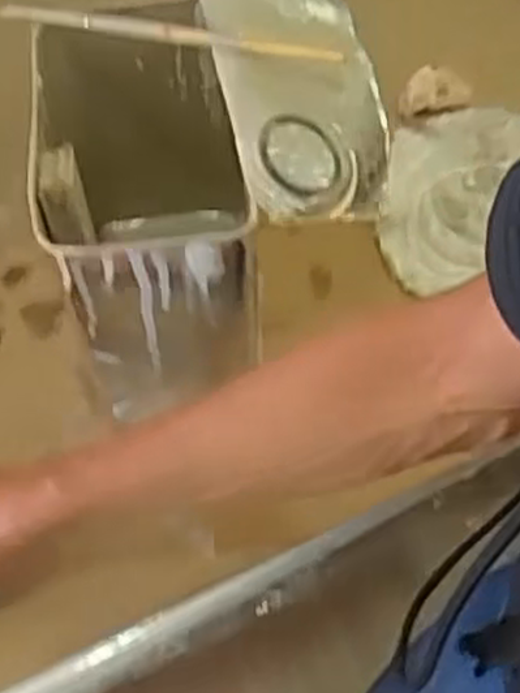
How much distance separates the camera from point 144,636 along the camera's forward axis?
2.028 feet

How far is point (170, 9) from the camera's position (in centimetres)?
53.3

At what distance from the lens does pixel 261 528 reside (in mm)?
635

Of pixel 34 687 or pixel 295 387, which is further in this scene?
pixel 34 687

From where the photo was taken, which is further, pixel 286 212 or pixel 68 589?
pixel 68 589

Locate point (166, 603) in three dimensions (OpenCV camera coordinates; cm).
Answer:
(-6.0, 16.4, 62.4)

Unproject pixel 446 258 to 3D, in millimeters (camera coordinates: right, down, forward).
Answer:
(137, -65, 729)

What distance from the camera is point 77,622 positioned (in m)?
0.617

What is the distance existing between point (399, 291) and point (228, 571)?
0.237m

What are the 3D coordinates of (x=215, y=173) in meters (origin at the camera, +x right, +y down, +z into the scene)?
(-0.032, -0.122, 0.685)

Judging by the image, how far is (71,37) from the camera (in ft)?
1.788

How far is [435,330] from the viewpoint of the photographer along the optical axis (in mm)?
434

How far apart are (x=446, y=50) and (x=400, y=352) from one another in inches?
21.05

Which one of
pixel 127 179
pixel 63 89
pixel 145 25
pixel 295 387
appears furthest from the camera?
pixel 127 179

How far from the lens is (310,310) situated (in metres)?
0.718

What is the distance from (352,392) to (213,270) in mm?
99

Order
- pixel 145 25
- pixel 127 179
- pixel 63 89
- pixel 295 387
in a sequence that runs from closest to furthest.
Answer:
1. pixel 295 387
2. pixel 145 25
3. pixel 63 89
4. pixel 127 179

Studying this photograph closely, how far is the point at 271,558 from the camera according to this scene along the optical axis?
0.638 metres

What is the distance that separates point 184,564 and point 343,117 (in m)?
0.298

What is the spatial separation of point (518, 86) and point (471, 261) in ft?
0.796

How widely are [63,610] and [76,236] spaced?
0.826 feet

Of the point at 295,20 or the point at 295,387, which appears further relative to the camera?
the point at 295,20

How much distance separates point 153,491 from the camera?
0.497 metres
